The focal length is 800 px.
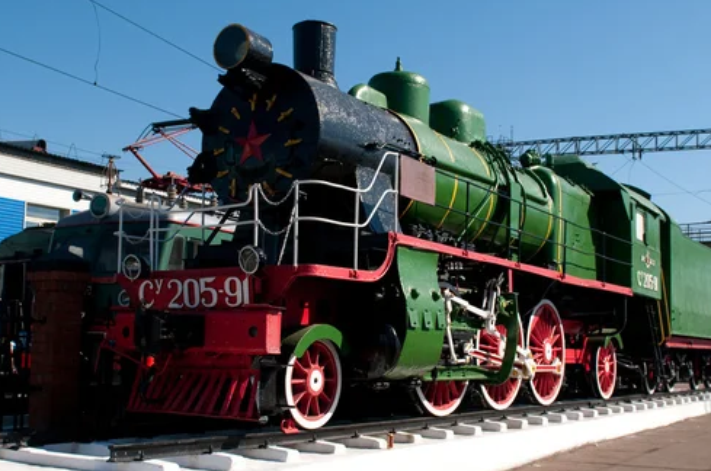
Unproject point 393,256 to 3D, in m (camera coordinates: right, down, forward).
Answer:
(0.36, 0.20, 7.69)

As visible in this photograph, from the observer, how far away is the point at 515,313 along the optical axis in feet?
32.0

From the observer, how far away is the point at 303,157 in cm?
779

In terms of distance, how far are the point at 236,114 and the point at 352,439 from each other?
3.54 meters

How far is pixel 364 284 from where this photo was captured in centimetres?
800

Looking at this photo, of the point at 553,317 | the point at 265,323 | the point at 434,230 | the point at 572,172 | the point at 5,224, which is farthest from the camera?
the point at 5,224

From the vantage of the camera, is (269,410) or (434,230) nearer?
(269,410)

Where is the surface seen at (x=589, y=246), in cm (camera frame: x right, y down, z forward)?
(391, 18, 1337)

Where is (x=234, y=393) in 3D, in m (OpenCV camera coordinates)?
(-1.02, 1.34, 6.81)

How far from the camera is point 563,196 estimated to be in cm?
1261

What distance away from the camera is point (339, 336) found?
291 inches

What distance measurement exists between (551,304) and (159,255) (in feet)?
17.8

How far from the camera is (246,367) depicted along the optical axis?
6752mm

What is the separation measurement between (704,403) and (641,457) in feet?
24.6

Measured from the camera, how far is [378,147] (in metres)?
8.35

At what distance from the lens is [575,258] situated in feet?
41.5

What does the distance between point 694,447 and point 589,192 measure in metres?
5.15

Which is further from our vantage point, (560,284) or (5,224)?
(5,224)

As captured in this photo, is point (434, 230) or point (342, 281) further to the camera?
point (434, 230)

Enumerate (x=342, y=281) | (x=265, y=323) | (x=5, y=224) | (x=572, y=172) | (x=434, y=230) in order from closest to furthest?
1. (x=265, y=323)
2. (x=342, y=281)
3. (x=434, y=230)
4. (x=572, y=172)
5. (x=5, y=224)

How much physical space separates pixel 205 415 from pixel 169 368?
2.49 feet

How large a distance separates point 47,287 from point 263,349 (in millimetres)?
2283

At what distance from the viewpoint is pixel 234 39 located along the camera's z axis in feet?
25.6
